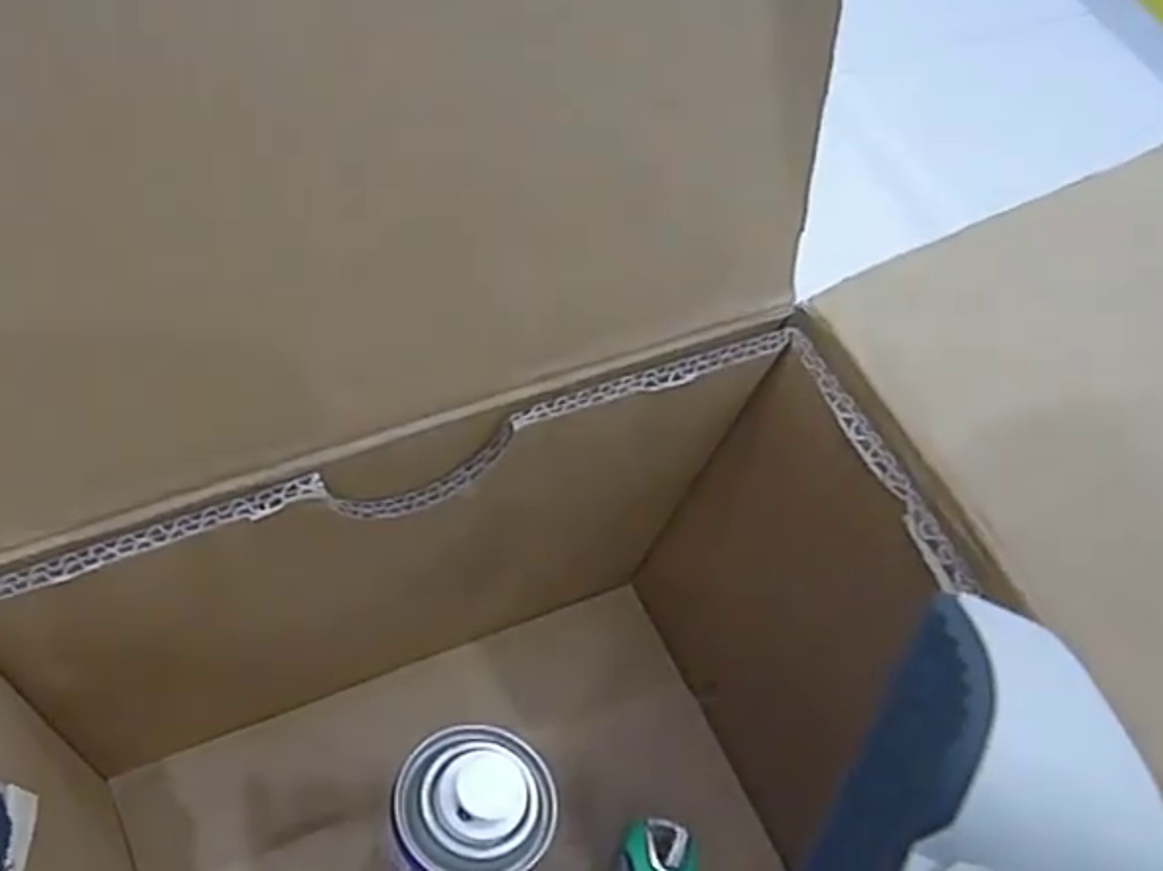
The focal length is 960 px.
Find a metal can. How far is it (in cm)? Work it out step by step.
Location: (470, 806)
Edges: (389, 822), (554, 822)
Size in pixels = 554 - 389 = 165 px
Physical size ≈ 4.2 cm
Depth = focal length × physical size / size in pixels = 960 × 4.2 / 165 = 24.4 cm
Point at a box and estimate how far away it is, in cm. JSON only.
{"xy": [269, 237], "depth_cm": 18.6}
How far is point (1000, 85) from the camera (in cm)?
160.2
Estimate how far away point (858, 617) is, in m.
0.27
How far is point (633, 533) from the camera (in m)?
0.34
